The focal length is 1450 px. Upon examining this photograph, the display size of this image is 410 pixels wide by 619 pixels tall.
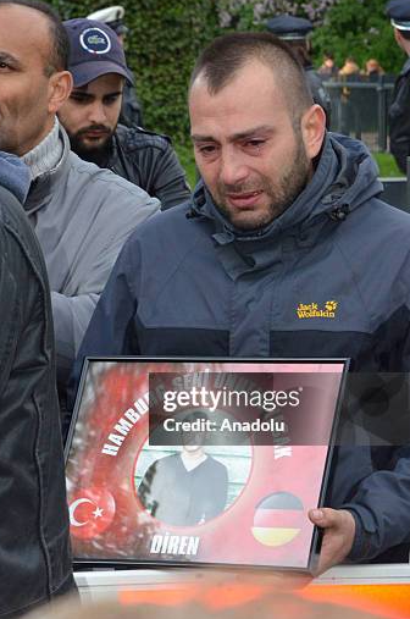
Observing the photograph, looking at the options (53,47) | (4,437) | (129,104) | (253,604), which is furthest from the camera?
(129,104)

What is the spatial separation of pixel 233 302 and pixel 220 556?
590 mm

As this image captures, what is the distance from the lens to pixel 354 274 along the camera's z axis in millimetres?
2876

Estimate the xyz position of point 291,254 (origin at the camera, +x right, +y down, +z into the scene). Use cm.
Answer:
(17, -11, 292)

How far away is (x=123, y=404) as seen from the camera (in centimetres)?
275

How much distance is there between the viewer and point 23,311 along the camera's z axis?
7.08ft

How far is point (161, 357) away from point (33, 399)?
24.8 inches

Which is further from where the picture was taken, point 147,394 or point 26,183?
point 147,394

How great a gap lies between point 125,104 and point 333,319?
5684 millimetres

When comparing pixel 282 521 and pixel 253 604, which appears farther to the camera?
pixel 282 521

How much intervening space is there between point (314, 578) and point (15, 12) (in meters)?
1.75

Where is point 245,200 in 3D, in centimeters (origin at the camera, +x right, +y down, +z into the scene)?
(8, -22, 293)

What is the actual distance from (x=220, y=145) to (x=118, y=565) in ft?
2.87

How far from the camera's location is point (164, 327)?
2.95m

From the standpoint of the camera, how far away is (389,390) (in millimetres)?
2805

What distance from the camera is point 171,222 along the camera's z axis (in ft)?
10.2

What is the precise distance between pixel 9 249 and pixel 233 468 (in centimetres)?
68

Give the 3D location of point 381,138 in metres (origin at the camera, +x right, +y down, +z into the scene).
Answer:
(3.70, -3.58, 30.45)

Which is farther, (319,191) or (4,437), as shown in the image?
(319,191)

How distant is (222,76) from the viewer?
2961 mm

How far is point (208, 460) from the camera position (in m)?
2.61

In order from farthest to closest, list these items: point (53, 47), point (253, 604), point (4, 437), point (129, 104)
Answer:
point (129, 104) → point (53, 47) → point (4, 437) → point (253, 604)

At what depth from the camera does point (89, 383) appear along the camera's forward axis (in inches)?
111
